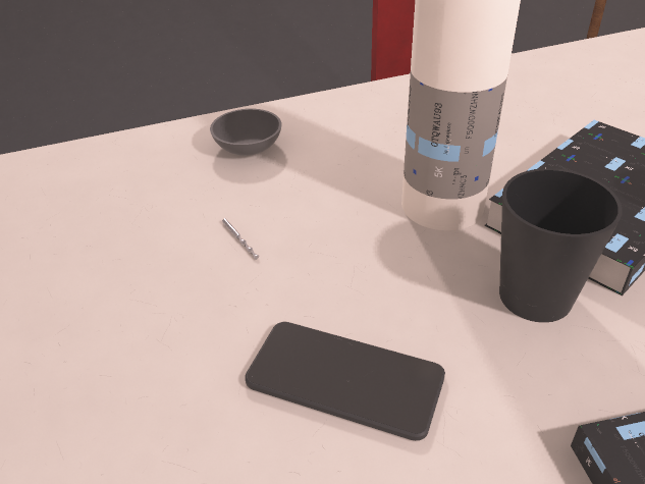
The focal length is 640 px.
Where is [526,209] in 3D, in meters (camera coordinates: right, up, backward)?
(0.179, 0.029, -0.558)

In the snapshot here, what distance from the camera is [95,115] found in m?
2.71

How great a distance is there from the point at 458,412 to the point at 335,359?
0.341ft

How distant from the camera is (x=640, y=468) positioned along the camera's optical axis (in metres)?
0.42

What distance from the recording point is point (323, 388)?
1.627 feet

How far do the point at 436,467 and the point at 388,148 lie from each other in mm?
425

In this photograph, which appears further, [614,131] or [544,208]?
[614,131]

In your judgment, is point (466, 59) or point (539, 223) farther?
point (539, 223)

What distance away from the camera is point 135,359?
1.752ft

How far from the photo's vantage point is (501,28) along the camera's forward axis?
0.52 meters

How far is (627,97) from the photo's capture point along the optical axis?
859 millimetres

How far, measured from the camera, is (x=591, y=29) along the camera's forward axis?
1.81 m

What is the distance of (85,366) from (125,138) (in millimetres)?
371

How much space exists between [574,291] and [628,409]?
9.9cm

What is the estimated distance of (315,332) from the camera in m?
0.54

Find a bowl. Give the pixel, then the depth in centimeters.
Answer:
[246, 130], 80.3 centimeters

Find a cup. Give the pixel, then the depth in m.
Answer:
(547, 257), 0.495 m

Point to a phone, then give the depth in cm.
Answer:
(348, 379), 50.2 cm

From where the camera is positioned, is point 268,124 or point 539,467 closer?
point 539,467

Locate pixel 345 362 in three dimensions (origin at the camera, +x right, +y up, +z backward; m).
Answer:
(0.019, -0.097, -0.515)
